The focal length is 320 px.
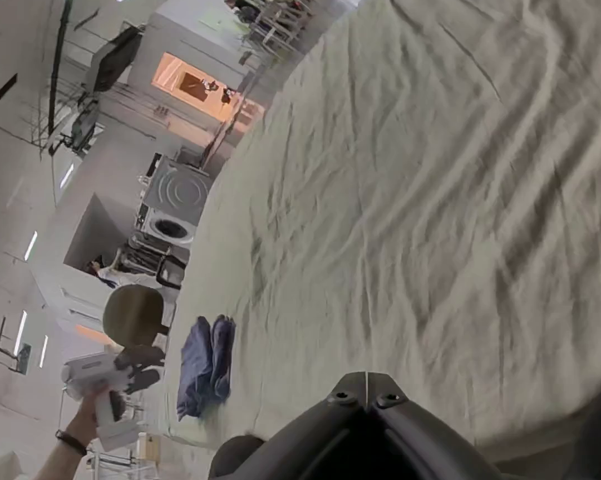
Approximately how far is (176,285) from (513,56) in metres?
1.977

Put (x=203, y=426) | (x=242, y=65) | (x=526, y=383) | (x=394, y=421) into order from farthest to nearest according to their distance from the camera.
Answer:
(x=242, y=65) → (x=203, y=426) → (x=526, y=383) → (x=394, y=421)

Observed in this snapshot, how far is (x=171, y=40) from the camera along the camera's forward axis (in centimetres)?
611.5

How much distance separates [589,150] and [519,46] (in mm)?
165

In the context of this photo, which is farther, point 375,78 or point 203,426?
point 203,426

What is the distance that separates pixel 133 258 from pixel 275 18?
612.2 cm

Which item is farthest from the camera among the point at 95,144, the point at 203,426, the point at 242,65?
the point at 95,144

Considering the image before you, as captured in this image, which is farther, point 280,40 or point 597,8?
point 280,40

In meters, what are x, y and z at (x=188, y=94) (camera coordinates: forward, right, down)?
(7.215, -2.936, -3.580)

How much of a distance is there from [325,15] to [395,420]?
513.0 cm

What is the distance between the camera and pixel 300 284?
43.2 centimetres

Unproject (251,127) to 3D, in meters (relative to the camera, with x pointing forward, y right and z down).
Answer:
(1.272, -0.218, -0.466)

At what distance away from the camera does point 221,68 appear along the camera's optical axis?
21.723 ft

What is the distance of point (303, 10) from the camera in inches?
203.58

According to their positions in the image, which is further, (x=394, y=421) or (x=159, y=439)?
(x=159, y=439)

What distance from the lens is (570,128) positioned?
0.560 feet

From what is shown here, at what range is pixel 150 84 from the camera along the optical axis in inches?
276.06

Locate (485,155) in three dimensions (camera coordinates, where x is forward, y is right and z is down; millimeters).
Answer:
(239, 161, -77)

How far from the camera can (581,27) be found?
0.168 metres

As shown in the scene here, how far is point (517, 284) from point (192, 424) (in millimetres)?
734

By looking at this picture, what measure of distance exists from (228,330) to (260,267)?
0.142m

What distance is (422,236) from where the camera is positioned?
274 mm

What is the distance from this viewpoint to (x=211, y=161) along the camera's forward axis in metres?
6.759
